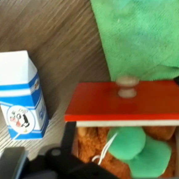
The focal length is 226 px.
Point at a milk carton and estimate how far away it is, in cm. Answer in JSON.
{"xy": [22, 98], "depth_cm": 24.9}
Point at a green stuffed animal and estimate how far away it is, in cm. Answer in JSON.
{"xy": [132, 149], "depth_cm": 21.1}
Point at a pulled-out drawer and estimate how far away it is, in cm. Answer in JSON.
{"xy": [163, 98], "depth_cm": 21.7}
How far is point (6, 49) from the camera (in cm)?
26.6
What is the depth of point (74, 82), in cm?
28.2
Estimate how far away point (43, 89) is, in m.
0.289
